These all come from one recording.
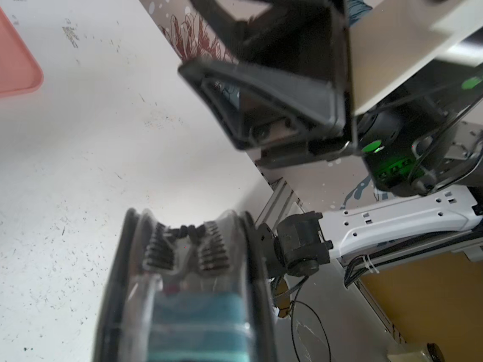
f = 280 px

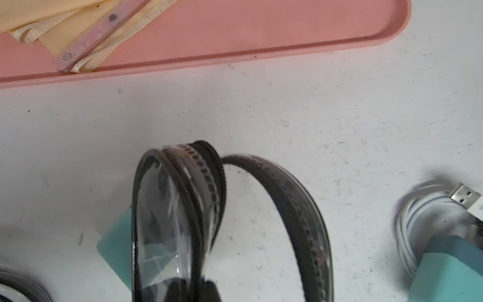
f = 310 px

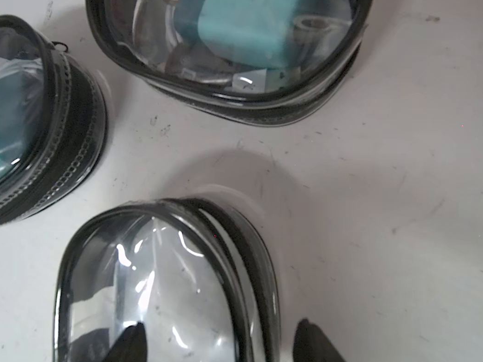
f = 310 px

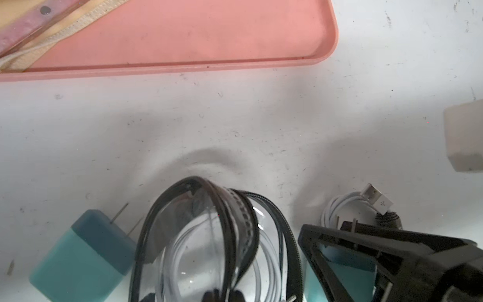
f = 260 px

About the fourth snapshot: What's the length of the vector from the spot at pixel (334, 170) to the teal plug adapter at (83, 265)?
Around 199mm.

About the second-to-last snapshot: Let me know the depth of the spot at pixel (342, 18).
Somewhere near 100mm.

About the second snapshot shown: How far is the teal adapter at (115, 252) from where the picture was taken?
About 192mm from the camera.

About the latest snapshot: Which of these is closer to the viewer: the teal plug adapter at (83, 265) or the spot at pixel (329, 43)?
The teal plug adapter at (83, 265), by the look of it.

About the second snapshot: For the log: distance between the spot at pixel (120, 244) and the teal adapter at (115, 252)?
It's about 6mm.

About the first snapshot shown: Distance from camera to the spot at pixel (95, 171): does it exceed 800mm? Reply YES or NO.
NO

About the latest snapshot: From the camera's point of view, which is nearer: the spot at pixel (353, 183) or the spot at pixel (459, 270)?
The nearer one is the spot at pixel (459, 270).

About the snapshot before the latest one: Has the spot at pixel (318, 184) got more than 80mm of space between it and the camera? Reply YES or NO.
YES

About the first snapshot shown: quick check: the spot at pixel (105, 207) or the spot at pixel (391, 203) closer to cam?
Closer: the spot at pixel (105, 207)

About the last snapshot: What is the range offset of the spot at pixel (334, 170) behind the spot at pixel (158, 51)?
34mm more distance.

